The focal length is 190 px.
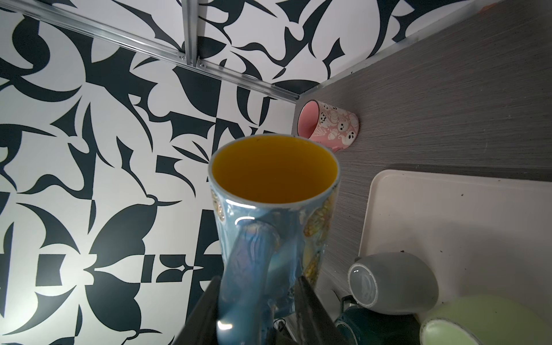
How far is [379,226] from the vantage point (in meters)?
0.369

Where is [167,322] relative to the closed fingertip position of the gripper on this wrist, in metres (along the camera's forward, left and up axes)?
(0.624, 0.365, -0.463)

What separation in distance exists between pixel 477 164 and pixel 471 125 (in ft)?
0.172

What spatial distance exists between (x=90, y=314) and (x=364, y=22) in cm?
106.8

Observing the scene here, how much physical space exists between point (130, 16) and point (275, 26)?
37.0cm

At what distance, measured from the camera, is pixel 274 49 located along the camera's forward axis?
20.67 inches

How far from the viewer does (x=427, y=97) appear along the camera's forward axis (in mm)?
323

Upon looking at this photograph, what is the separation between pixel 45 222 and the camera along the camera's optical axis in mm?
563

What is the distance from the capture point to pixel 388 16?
14.05 inches

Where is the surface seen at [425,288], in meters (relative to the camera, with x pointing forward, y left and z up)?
(0.273, -0.227, -0.151)

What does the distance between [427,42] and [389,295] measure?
1.278 ft

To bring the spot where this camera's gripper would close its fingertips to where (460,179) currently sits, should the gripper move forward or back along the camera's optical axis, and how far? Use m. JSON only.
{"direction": "forward", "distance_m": 0.170}

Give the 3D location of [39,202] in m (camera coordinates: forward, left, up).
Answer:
(0.554, 0.650, -0.076)

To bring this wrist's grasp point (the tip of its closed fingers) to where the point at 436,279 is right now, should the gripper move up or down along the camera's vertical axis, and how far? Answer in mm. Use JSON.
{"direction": "down", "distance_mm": 91}

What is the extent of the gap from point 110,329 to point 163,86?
0.781m

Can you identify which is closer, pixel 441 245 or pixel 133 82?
pixel 441 245

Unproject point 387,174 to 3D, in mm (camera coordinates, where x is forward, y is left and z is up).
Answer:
(363, -229, -1)

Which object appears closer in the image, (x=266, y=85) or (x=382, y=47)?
(x=382, y=47)

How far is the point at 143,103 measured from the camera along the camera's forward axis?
0.624m

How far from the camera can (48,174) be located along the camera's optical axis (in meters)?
0.555

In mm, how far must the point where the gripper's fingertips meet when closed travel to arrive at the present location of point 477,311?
243

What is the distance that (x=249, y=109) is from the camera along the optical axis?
75.1 cm

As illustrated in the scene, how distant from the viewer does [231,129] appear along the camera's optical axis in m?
0.734

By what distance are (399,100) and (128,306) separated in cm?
96.3

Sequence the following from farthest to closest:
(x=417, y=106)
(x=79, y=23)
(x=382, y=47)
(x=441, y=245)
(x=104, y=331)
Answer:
(x=104, y=331) > (x=79, y=23) > (x=382, y=47) > (x=417, y=106) > (x=441, y=245)

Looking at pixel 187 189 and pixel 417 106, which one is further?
pixel 187 189

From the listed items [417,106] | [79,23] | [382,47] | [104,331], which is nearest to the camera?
[417,106]
